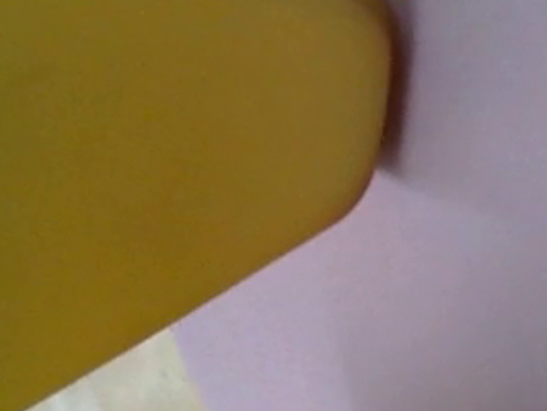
* **direct distance the folded lavender paper at (502, 142)–pixel (424, 282) (mm):** 16
* **dist pixel (142, 235) to pixel (200, 362) (mm):** 61
* **farther-by pixel (200, 362) vs pixel (486, 17) (mm):** 45
